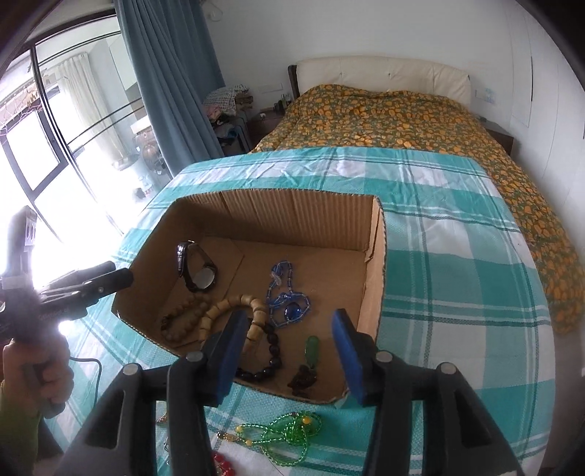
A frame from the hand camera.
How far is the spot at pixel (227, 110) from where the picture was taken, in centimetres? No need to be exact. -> 179 cm
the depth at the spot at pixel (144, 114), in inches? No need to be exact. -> 70 in
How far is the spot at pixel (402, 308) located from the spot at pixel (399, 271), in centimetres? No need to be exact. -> 5 cm
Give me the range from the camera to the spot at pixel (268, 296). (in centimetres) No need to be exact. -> 27 cm
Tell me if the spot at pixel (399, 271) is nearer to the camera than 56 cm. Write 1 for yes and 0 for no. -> 1
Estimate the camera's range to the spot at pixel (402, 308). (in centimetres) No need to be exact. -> 22 cm
